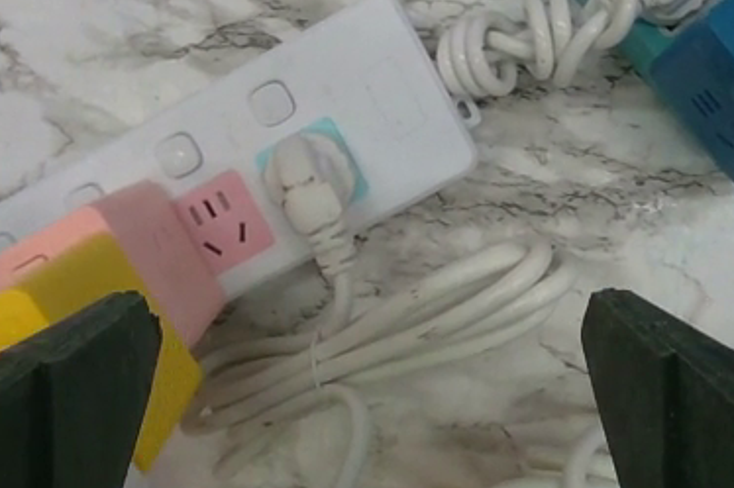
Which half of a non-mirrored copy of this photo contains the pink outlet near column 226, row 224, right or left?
Left.
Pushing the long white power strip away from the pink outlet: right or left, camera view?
Right.
